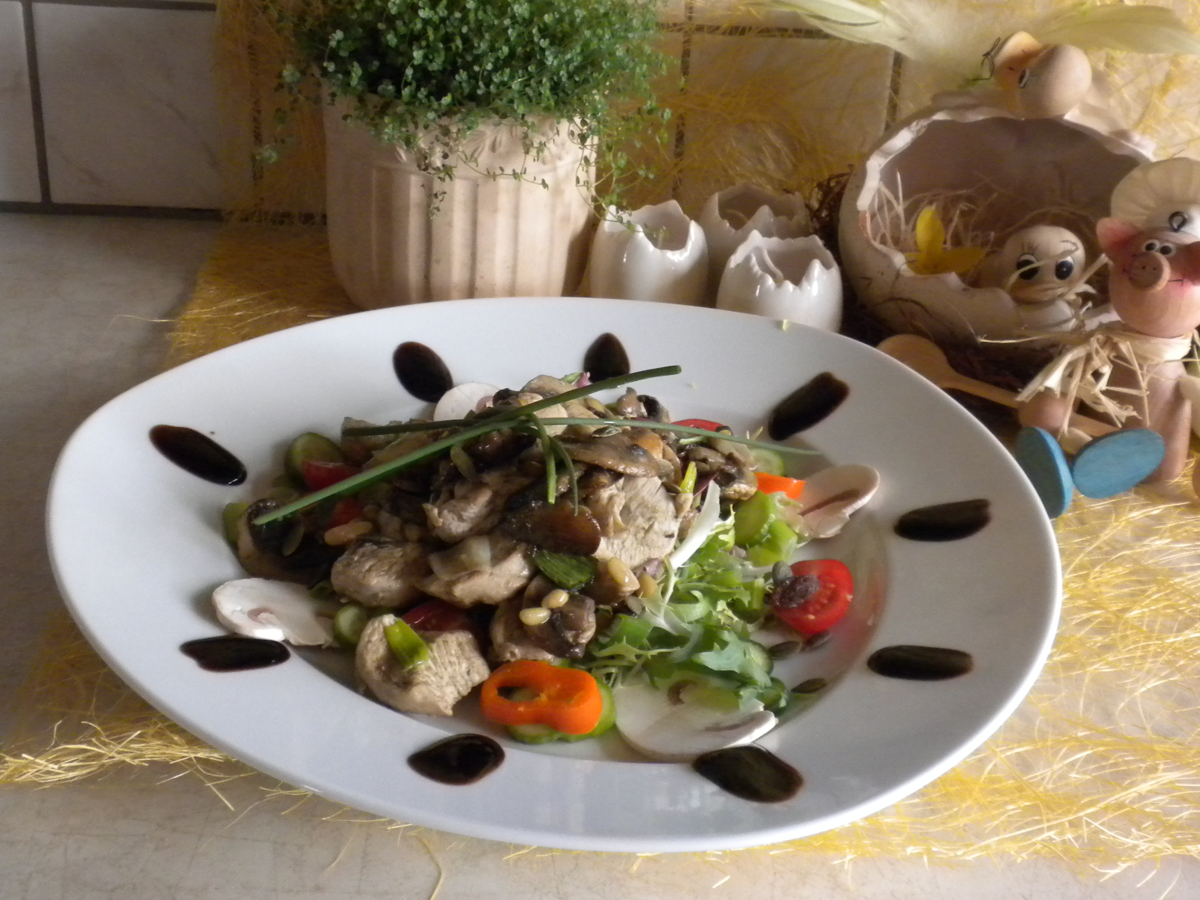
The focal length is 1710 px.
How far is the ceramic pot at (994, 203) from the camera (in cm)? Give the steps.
Edge pixels: (839, 207), (1109, 207)
Actual size ~ 11.4 cm
Apparent size = 1109 - 839 = 270 px
Distance = focal length * actual size / apparent size = 1710 * 11.4 / 270 = 72.2 cm
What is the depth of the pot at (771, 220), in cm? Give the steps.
Edge pixels: (709, 274), (808, 211)
Actual size ~ 5.3 cm
Apparent size = sqrt((808 - 709)**2 + (274 - 211)**2) = 117 px
Distance = focal length * actual size / apparent size = 1710 * 5.3 / 117 = 77.5 cm
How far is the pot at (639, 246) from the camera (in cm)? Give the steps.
Edge pixels: (590, 252), (708, 252)
Actual size ~ 5.1 cm
Apparent size = 708 - 590 = 118 px
Distance = focal length * actual size / apparent size = 1710 * 5.1 / 118 = 73.9 cm
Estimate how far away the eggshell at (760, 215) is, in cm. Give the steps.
Edge pixels: (709, 275), (808, 212)
Actual size ~ 5.2 cm
Apparent size = sqrt((808 - 709)**2 + (275 - 212)**2) = 117 px
Distance = focal length * actual size / apparent size = 1710 * 5.2 / 117 = 76.0 cm
